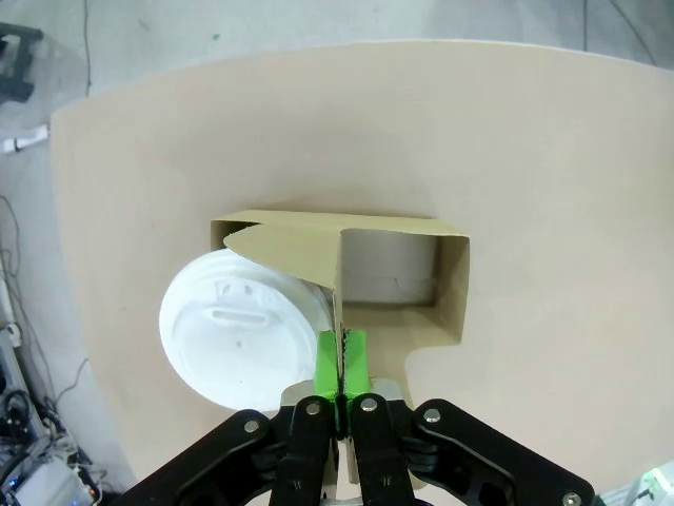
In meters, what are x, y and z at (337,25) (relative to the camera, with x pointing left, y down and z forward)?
(-0.003, -0.755, 1.083)

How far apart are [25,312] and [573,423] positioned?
2.036 m

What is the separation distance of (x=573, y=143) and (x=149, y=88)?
0.426 meters

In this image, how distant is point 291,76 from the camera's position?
317mm

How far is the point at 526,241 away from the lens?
1.116 ft

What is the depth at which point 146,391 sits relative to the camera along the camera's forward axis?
38.2 centimetres

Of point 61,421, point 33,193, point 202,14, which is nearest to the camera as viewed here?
point 202,14

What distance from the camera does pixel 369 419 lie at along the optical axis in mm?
103

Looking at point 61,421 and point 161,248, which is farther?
point 61,421

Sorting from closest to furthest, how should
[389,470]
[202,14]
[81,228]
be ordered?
[389,470]
[81,228]
[202,14]

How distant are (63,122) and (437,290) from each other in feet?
1.435

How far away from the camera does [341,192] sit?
336 mm

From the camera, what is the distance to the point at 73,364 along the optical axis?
1407mm

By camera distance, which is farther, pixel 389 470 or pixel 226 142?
pixel 226 142

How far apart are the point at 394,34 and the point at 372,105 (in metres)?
0.971

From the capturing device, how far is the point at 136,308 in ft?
1.191

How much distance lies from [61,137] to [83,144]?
3.8cm

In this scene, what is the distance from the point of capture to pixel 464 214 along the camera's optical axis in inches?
13.26

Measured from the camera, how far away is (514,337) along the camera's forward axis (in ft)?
1.178

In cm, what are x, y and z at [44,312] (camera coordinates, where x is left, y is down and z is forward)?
(132.9, 24.6, 136.7)

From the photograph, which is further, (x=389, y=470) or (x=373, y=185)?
(x=373, y=185)

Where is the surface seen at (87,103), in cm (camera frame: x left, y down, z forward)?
(26.6, -16.5, 32.3)

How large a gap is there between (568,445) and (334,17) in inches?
50.23
